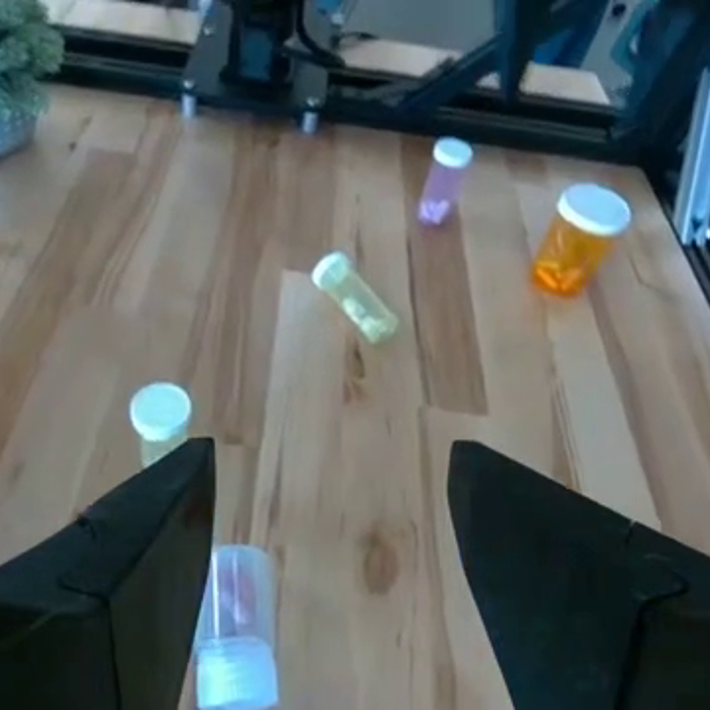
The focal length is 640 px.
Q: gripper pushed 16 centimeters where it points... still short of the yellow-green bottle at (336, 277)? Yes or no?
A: Yes
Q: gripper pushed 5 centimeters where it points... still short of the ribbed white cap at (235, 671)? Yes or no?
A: Yes
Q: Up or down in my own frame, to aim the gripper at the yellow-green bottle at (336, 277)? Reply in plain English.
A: Shift down.
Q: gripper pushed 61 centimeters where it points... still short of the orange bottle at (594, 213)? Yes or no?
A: No
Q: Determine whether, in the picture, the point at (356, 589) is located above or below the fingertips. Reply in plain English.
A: In the picture, the point at (356, 589) is below the fingertips.
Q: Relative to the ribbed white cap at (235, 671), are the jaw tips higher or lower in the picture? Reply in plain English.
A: The jaw tips are higher in the picture.
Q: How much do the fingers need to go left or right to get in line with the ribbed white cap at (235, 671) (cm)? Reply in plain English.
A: From here, 3.1 centimeters to the left.
